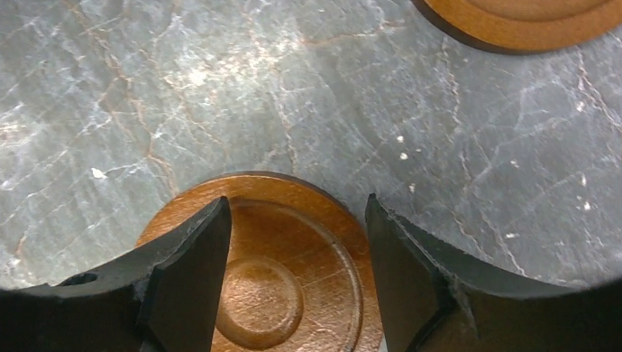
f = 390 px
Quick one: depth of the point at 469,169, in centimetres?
16 centimetres.
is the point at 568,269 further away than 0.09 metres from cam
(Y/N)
Y.
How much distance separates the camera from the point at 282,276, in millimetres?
162 millimetres.
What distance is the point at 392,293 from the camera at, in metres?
0.11 metres.
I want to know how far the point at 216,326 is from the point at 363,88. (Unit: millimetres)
117 millimetres.
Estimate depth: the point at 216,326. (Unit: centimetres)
17 centimetres.
